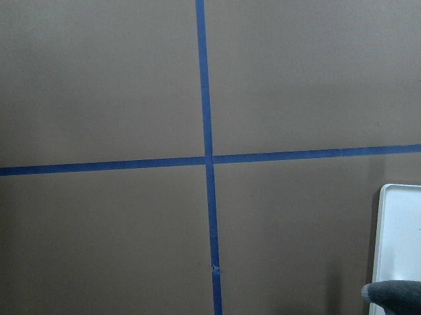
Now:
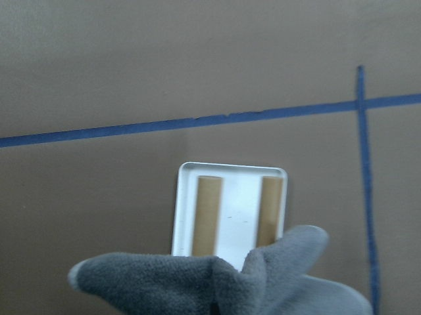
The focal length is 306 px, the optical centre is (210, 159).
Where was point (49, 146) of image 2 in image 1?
[275, 163]
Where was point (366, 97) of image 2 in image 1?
out of view
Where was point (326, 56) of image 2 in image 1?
out of view
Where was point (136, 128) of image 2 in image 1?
[351, 151]
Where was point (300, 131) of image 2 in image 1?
out of view
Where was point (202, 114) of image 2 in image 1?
[408, 142]
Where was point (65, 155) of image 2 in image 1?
[288, 171]
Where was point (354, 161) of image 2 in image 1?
out of view
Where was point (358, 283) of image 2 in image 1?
out of view
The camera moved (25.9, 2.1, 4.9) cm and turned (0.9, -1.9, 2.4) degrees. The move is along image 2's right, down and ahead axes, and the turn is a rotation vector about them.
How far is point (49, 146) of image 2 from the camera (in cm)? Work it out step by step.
In image 1: (275, 163)
Lens distortion: small
Without the rotation = (275, 163) rotated by (-0.9, 1.9, -2.4) degrees = (286, 165)
Shift in x = 286 - 49 = 237 px
Pixels from centre = 286 - 210 = 76 px
Depth = (focal length * move right - pixels from centre * move ahead) / shift = (306 * 25.9 - 76 * 4.9) / 237 = (7925.4 - 372.4) / 237 = 7553 / 237 = 31.9 cm
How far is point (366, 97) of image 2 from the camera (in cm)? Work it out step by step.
In image 1: out of view, so can't triangulate
Depth: about 30.5 cm
